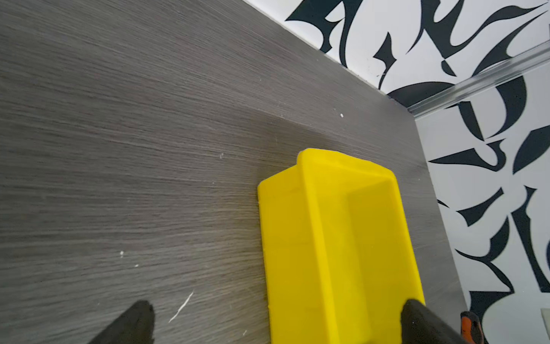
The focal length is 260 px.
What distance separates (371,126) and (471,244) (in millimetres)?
400

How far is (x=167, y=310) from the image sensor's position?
0.177 meters

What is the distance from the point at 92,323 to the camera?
14.8 cm

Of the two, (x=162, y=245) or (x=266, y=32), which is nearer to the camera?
(x=162, y=245)

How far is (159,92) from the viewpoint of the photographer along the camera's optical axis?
8.72 inches

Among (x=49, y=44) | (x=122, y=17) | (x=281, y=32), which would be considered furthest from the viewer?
(x=281, y=32)

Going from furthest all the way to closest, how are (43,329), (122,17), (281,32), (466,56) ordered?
(466,56) → (281,32) → (122,17) → (43,329)

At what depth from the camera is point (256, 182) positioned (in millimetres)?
268

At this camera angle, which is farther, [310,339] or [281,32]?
[281,32]

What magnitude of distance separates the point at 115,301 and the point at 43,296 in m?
0.036

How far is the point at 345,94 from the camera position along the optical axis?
486mm

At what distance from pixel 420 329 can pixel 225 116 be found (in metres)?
0.231

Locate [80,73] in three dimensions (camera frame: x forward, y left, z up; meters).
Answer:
(0.182, 0.141, 0.066)

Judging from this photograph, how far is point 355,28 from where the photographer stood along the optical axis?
0.471m

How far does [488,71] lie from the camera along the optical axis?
632mm

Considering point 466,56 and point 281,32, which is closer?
point 281,32

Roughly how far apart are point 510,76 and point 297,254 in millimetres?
731

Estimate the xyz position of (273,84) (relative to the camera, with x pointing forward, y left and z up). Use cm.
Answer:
(34.4, 0.2, 11.0)

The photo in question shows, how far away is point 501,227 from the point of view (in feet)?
1.983

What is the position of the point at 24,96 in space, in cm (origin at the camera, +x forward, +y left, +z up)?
(15.7, 15.7, 4.4)

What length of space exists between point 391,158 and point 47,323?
575 mm

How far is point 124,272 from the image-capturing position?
0.544ft

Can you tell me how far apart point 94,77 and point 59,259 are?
4.78 inches
